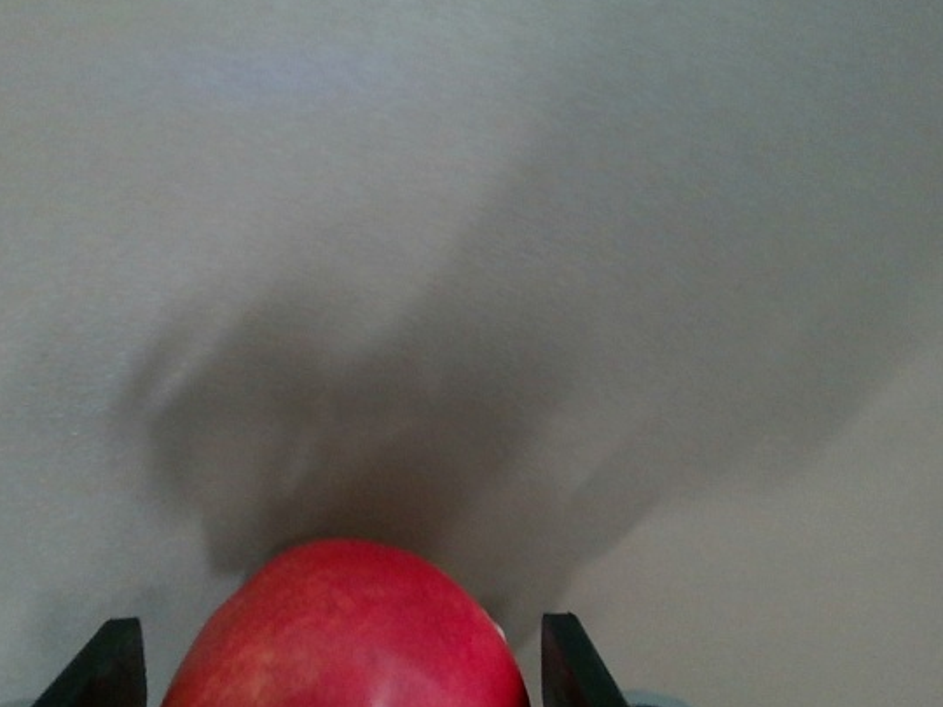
does the red apple seen at [339, 683] fall within 0.12 meters of gripper tips
yes
